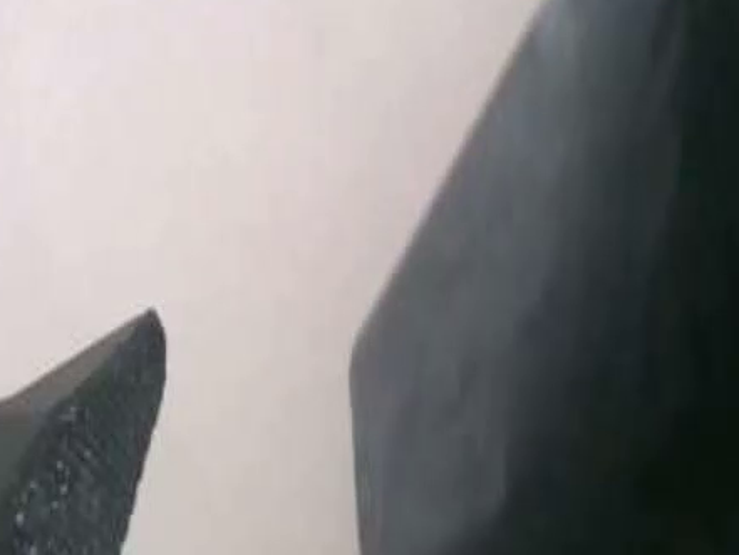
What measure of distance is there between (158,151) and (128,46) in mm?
40

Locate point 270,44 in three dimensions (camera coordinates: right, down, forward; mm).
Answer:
(-39, -70, 335)

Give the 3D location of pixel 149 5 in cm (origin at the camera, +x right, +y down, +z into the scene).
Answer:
(-9.8, -9.2, 37.8)

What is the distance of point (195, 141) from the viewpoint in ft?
1.22

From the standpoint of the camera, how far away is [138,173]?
399 millimetres

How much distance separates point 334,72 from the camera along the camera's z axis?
316 mm

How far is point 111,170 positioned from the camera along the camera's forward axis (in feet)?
1.35

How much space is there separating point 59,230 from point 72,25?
8.2 centimetres

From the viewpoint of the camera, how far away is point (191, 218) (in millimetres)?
378

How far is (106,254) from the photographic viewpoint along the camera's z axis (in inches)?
16.62

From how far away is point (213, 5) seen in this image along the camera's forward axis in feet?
1.16

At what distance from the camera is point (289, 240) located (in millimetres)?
342

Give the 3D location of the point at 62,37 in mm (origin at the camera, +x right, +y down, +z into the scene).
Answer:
(-152, -89, 421)

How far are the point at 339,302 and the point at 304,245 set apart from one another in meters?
0.03

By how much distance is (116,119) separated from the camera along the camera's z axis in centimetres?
40.4

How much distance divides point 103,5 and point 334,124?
5.79 inches
